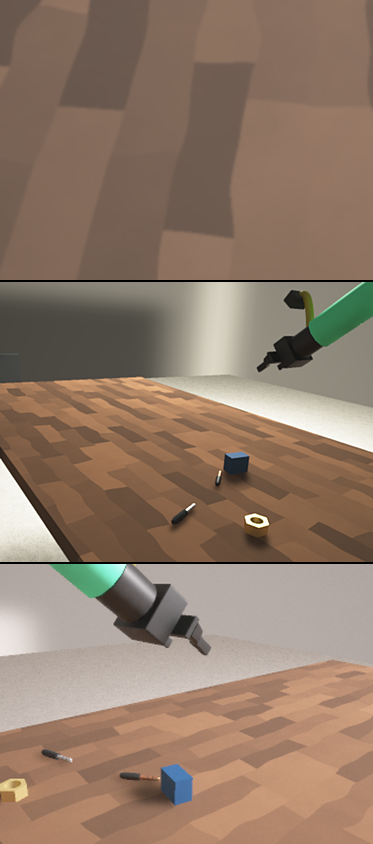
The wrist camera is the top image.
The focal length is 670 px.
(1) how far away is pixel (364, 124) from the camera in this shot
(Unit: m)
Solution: 0.425 m
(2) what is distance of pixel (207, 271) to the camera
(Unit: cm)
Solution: 36.9 cm
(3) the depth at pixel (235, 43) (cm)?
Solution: 48.2 cm
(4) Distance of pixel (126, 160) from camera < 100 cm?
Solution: Yes
